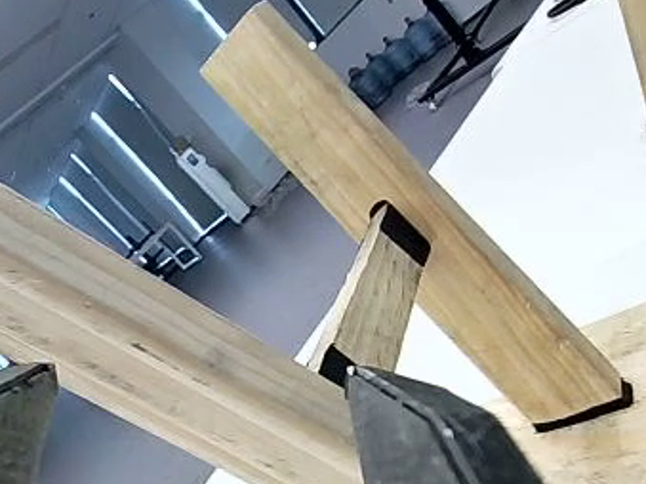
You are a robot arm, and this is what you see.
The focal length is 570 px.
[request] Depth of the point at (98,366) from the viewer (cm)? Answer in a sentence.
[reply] The point at (98,366) sits 12.0 centimetres from the camera.
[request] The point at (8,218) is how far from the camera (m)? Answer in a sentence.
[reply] The estimated depth of the point at (8,218) from the camera is 0.111 metres.
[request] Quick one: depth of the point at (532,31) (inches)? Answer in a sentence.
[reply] The range from the camera to the point at (532,31) is 38.6 inches.
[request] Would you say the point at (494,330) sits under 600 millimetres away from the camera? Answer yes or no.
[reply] Yes
